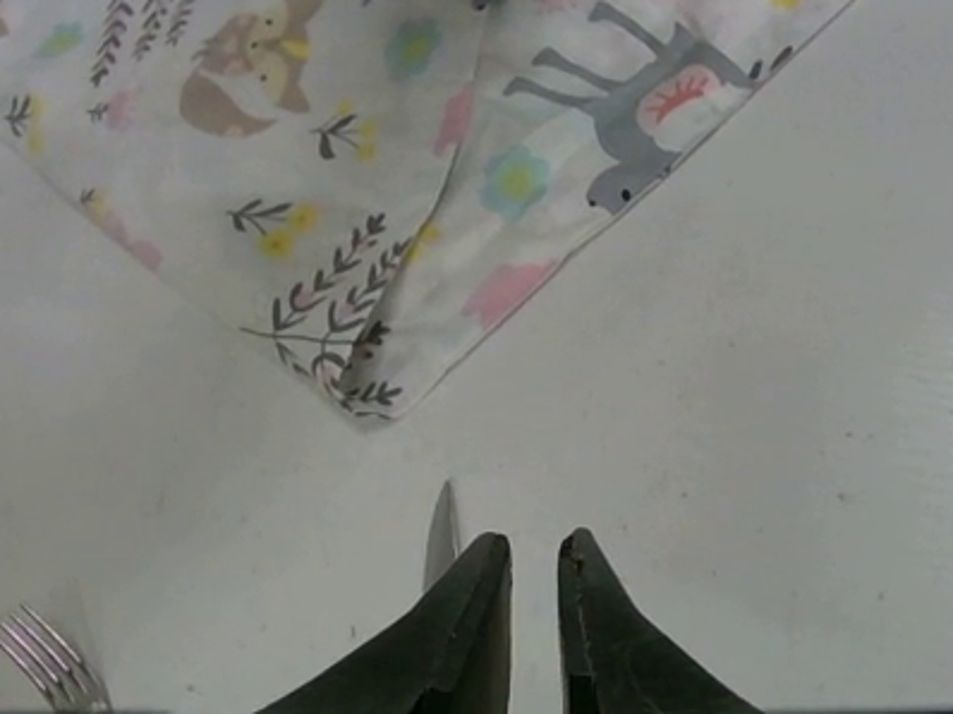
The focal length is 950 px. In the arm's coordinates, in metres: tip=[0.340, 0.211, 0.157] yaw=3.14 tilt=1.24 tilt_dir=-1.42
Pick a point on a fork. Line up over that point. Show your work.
Fork: pixel (53, 664)
Going straight down, the gripper lands at: (743, 635)
Offset right in the image: about -0.272 m
Offset up in the image: about 0.005 m, after correcting for the viewing angle (in raw pixels, the point is below the landing spot)
Image right, in the arm's axes = (cos(yaw), sin(yaw)) = (cos(3.14), sin(3.14)) = (-1.000, 0.002)
Image up, in the arm's axes = (-sin(yaw), cos(yaw)) = (-0.002, -1.000)
Move = offset right * image right + offset up * image up = -0.272 * (-1.000, 0.002) + 0.005 * (-0.002, -1.000) = (0.272, -0.006) m
New position = tip + move = (0.340, 0.211) + (0.272, -0.006) = (0.612, 0.205) m
Distance to move = sqrt(0.272^2 + (-0.006)^2) = 0.272 m
Lined up already (within 0.02 m)? 0.272 >= 0.02, so no
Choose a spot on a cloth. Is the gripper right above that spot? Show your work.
Cloth: pixel (353, 135)
Going straight down, the gripper lands at: (743, 635)
Offset right in the image: about -0.134 m
Offset up in the image: about 0.195 m
Image right, in the arm's axes = (cos(yaw), sin(yaw)) = (cos(3.14), sin(3.14)) = (-1.000, 0.002)
Image up, in the arm's axes = (-sin(yaw), cos(yaw)) = (-0.002, -1.000)
Move = offset right * image right + offset up * image up = -0.134 * (-1.000, 0.002) + 0.195 * (-0.002, -1.000) = (0.134, -0.195) m
New position = tip + move = (0.340, 0.211) + (0.134, -0.195) = (0.474, 0.016) m
Distance to move = sqrt(0.134^2 + (-0.195)^2) = 0.237 m
Lined up (within 0.02 m)? 0.237 >= 0.02, so no
